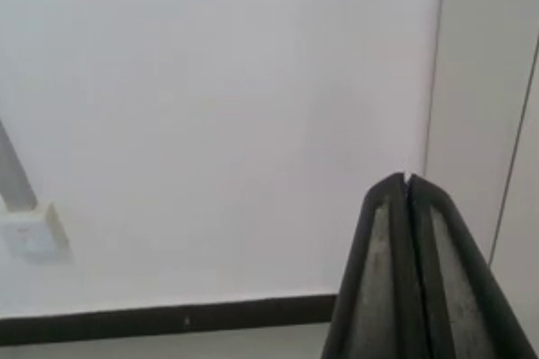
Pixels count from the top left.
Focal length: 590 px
From the image, the width of the plugged wall socket at pixel (29,230) is estimated at 0.080 metres.
